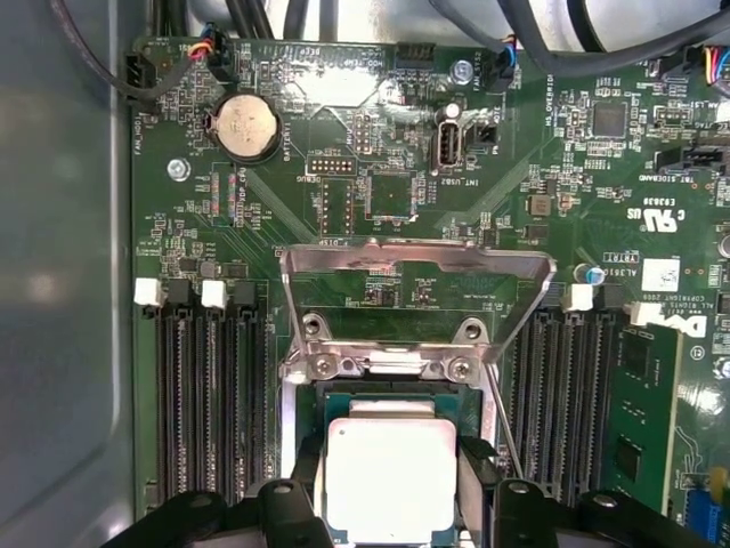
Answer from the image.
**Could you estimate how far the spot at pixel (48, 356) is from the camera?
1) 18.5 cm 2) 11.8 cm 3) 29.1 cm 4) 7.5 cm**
2) 11.8 cm

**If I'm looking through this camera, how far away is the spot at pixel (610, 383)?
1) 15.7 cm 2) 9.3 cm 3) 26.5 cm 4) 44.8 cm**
1) 15.7 cm

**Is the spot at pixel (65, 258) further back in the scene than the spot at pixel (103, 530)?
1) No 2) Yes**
1) No

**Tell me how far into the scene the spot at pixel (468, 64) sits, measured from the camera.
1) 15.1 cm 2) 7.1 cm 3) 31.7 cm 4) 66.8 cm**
1) 15.1 cm

